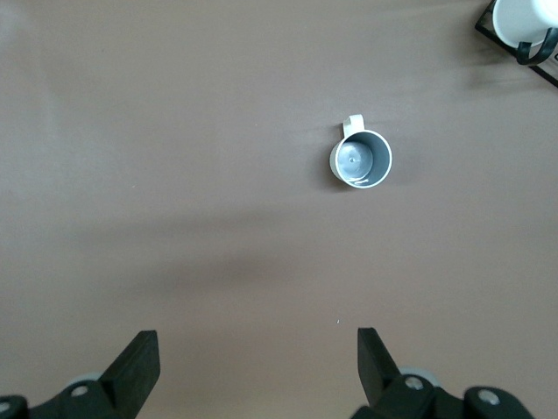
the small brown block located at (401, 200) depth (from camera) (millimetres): No small brown block in view.
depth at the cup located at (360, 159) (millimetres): 579
